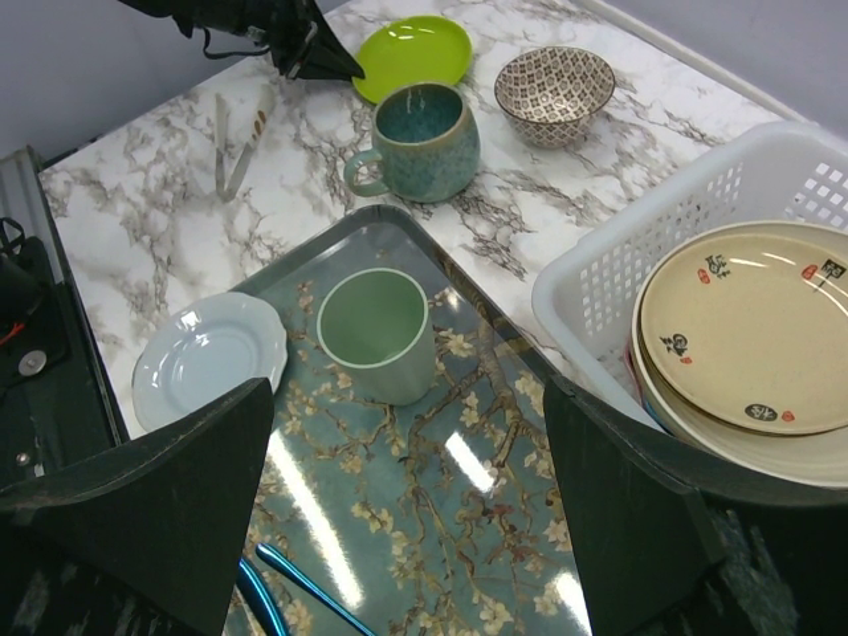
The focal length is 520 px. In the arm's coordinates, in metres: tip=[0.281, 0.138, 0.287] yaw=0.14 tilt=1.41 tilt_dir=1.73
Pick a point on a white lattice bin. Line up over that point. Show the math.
White lattice bin: pixel (785, 171)
Going straight down, the gripper lands at: (472, 535)
Error right in the image ≈ 0.261 m
Error up in the image ≈ 0.241 m
Image right, in the arm's axes = (cos(yaw), sin(yaw)) = (cos(0.14), sin(0.14)) = (0.990, 0.140)
Image up, in the arm's axes = (-sin(yaw), cos(yaw)) = (-0.140, 0.990)
Move = error right × image right + error up × image up = 0.261 × (0.990, 0.140) + 0.241 × (-0.140, 0.990) = (0.225, 0.275) m
Target = tip + move = (0.281, 0.138) + (0.225, 0.275) = (0.506, 0.413) m
Distance to move = √(0.225² + 0.275²) = 0.355 m
Already lined up (within 0.02 m)? 0.355 ≥ 0.02, so no
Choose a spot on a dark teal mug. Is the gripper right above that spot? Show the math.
Dark teal mug: pixel (425, 153)
Going straight down, the gripper lands at: (472, 535)
Error right in the image ≈ -0.020 m
Error up in the image ≈ 0.316 m
Image right, in the arm's axes = (cos(yaw), sin(yaw)) = (cos(0.14), sin(0.14)) = (0.990, 0.140)
Image up, in the arm's axes = (-sin(yaw), cos(yaw)) = (-0.140, 0.990)
Move = error right × image right + error up × image up = -0.020 × (0.990, 0.140) + 0.316 × (-0.140, 0.990) = (-0.064, 0.310) m
Target = tip + move = (0.281, 0.138) + (-0.064, 0.310) = (0.217, 0.448) m
Distance to move = √((-0.064)² + 0.310²) = 0.317 m
Lined up (within 0.02 m)? 0.317 ≥ 0.02, so no
